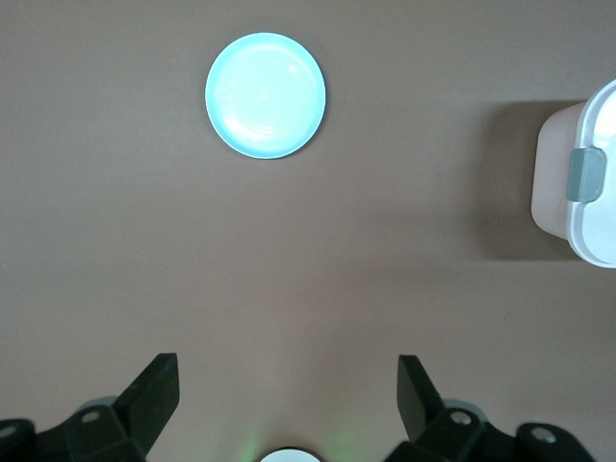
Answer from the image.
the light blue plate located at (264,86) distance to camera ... 57.8 cm
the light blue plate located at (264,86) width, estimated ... 18.5 cm
